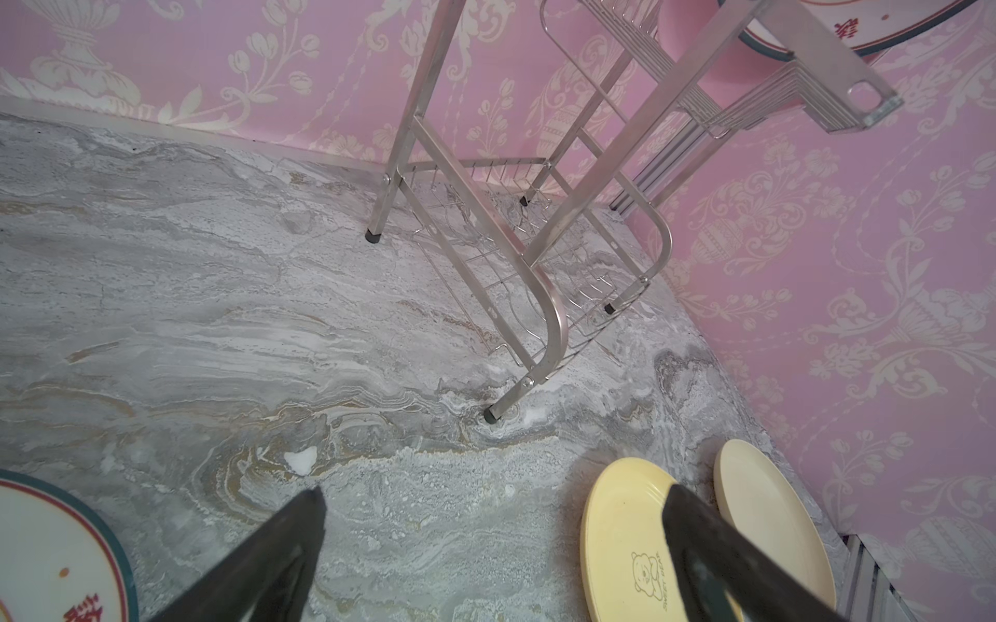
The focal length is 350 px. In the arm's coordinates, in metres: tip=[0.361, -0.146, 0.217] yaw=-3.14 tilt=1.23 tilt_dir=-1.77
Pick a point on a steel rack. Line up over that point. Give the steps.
Steel rack: pixel (538, 270)
Spot straight below the gripper: (334, 577)
Offset right in the image ~ 0.069 m
Offset up in the image ~ 0.167 m
Image right, in the arm's axes = (cos(yaw), sin(yaw)) = (cos(-3.14), sin(-3.14)) = (-1.000, -0.002)
Image up, in the arm's axes = (-sin(yaw), cos(yaw)) = (0.002, -1.000)
Move = offset right * image right + offset up * image up = 0.069 * (-1.000, -0.002) + 0.167 * (0.002, -1.000) = (-0.069, -0.167) m
Goal = tip + move = (0.361, -0.146) + (-0.069, -0.167) = (0.292, -0.313) m
Length of the move = sqrt((-0.069)**2 + (-0.167)**2) = 0.181 m
Lined up before the move (within 0.02 m)? 0.181 >= 0.02, so no
